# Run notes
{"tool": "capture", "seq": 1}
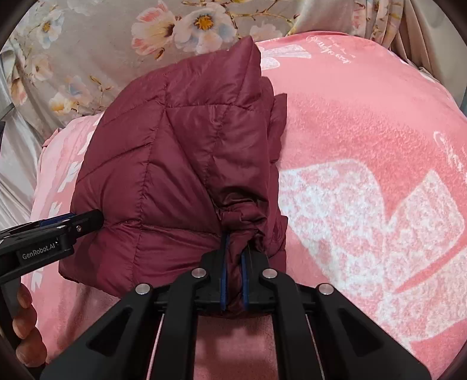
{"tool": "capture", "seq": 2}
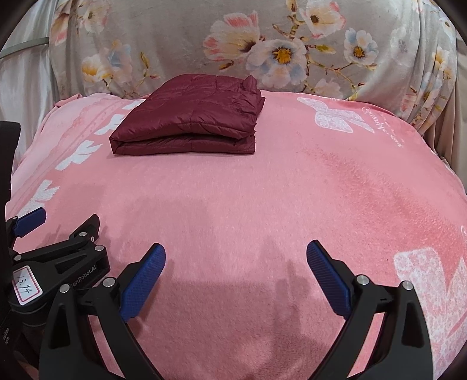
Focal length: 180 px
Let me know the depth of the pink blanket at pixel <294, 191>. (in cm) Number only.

21.0

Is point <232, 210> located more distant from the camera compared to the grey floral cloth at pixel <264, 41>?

No.

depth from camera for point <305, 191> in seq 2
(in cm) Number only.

20.9

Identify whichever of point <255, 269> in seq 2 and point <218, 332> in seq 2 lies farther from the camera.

point <255, 269> in seq 2

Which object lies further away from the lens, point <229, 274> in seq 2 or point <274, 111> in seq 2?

point <274, 111> in seq 2

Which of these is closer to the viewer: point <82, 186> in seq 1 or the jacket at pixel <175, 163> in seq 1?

jacket at pixel <175, 163> in seq 1

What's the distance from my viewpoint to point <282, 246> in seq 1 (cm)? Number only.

13.5

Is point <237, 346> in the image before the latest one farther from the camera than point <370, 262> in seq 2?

No.

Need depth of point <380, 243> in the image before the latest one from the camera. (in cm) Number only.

11.4

